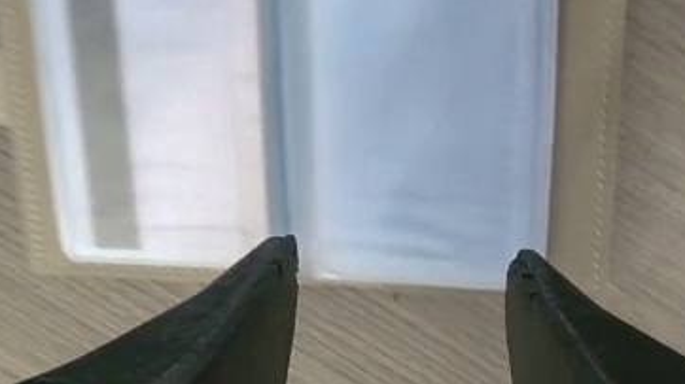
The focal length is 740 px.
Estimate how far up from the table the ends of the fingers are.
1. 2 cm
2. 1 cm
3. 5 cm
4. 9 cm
3. 5 cm
